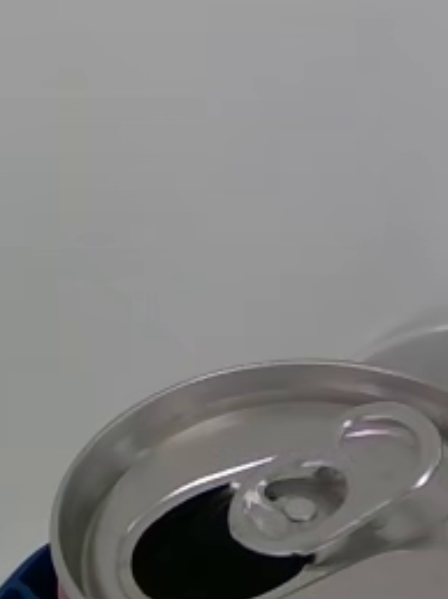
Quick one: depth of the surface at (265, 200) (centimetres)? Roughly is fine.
about 43 cm
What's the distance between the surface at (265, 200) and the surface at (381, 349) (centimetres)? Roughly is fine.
about 15 cm
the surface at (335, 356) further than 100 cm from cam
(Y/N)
N
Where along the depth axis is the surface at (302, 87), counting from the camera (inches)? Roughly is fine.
about 17 in
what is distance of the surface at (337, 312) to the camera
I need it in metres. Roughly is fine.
about 0.50 m
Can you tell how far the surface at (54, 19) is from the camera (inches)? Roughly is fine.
about 13 in
